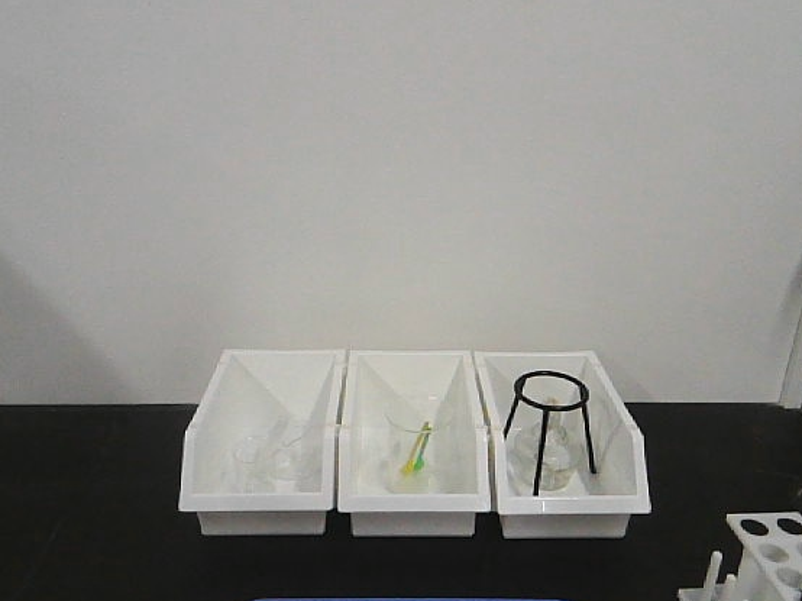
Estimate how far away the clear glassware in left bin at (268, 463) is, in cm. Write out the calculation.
Physical size ≈ 8.4 cm
Edges: (232, 463), (303, 463)
Size in the image = 303 - 232 = 71 px
Focal length ≈ 710 px
Distance from the camera = focal length · physical size / size in the image = 710 · 8.4 / 71 = 84.0 cm
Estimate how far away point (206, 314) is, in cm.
94.3
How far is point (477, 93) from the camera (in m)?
0.834
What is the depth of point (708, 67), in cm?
82.6
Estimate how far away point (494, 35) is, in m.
0.809
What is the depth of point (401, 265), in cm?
92.1
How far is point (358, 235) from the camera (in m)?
0.905
